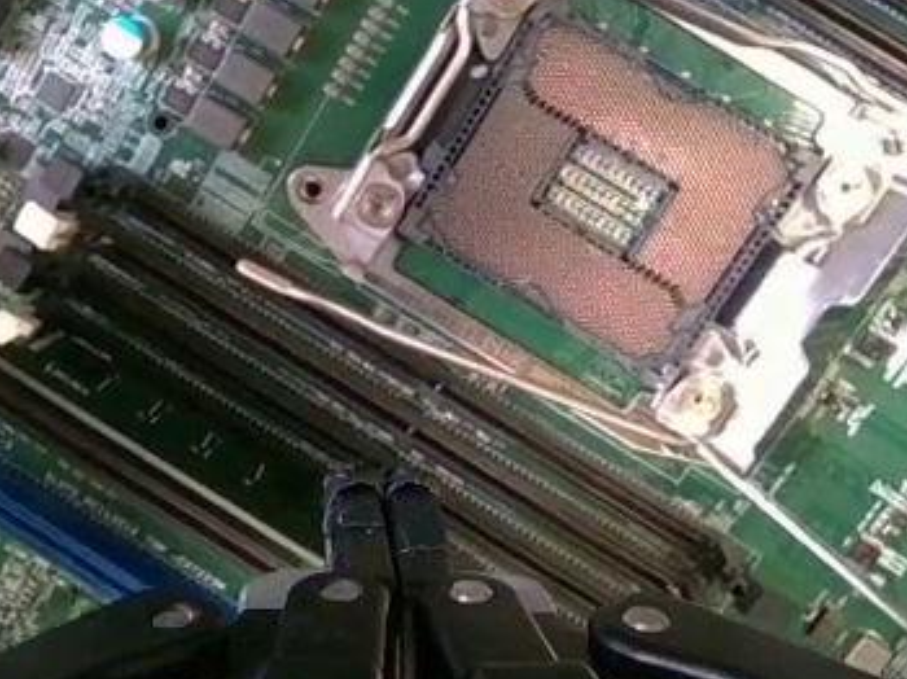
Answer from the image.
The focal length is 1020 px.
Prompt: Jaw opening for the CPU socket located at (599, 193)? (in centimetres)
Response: Approximately 6.0 cm

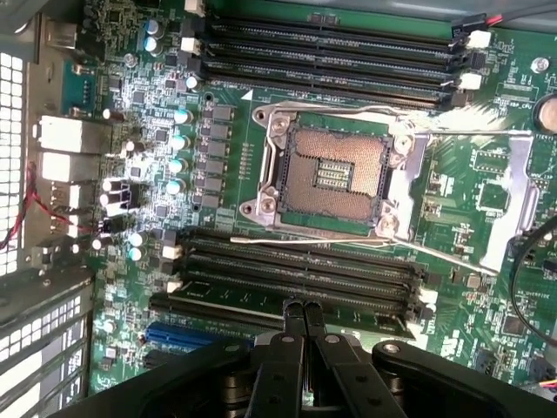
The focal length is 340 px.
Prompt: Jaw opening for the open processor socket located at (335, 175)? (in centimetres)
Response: Approximately 8.4 cm

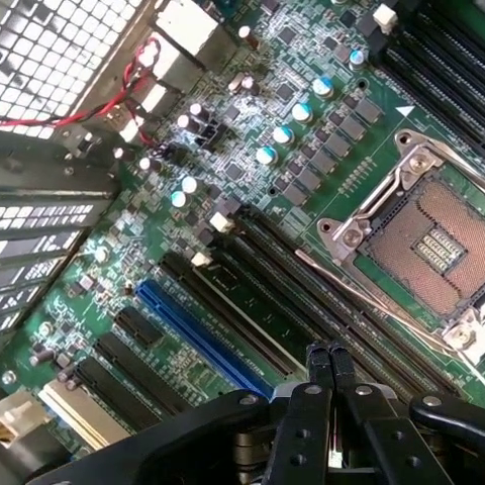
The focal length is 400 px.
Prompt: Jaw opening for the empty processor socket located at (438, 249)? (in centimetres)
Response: Approximately 6.2 cm

